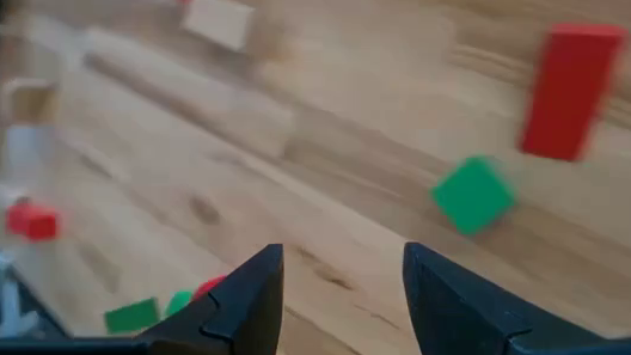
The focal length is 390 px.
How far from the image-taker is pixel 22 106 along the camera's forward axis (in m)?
0.465

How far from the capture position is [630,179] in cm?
18.8

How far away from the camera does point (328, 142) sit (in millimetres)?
272

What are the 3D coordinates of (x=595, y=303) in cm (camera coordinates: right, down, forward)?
(14.4, 6.5, 19.7)

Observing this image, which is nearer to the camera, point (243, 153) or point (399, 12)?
point (399, 12)

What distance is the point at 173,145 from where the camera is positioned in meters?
0.351

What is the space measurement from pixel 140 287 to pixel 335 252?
23.2cm

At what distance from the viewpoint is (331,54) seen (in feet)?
0.876

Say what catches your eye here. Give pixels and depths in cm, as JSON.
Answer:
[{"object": "red block", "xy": [569, 90], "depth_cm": 18.6}, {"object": "small green block", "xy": [473, 194], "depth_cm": 19.6}]

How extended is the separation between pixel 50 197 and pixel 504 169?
19.78 inches

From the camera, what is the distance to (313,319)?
28.4cm

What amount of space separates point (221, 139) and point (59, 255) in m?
0.308

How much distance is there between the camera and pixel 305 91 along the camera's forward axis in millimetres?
279

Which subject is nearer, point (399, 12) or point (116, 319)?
point (399, 12)

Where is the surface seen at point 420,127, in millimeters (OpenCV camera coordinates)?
(64, -31, 239)

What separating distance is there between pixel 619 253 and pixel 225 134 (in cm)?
26.9

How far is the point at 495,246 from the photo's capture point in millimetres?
220
